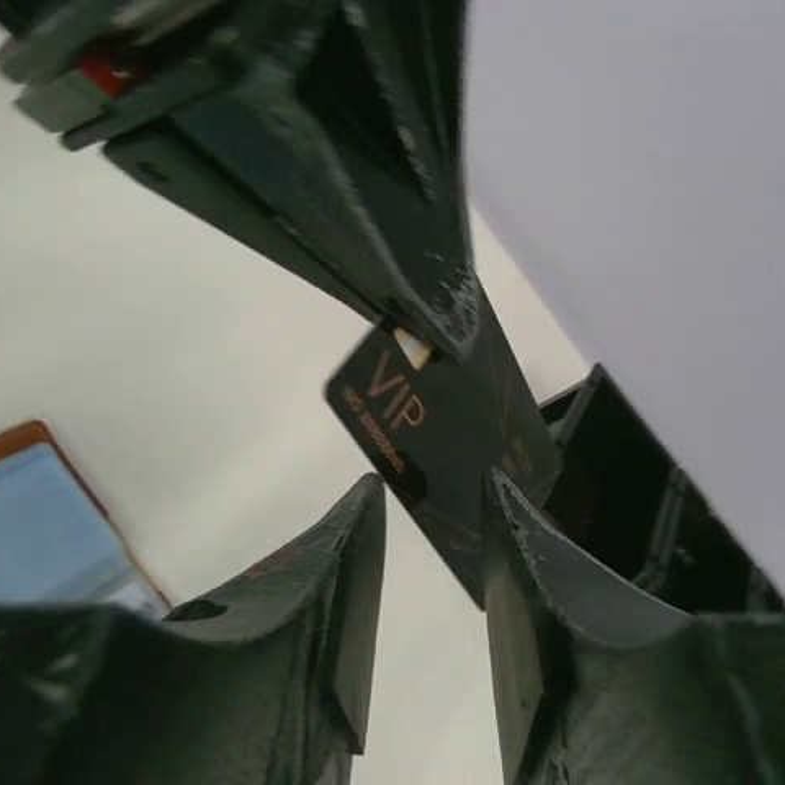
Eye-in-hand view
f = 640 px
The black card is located 1.4 cm from the end effector's fingertips.
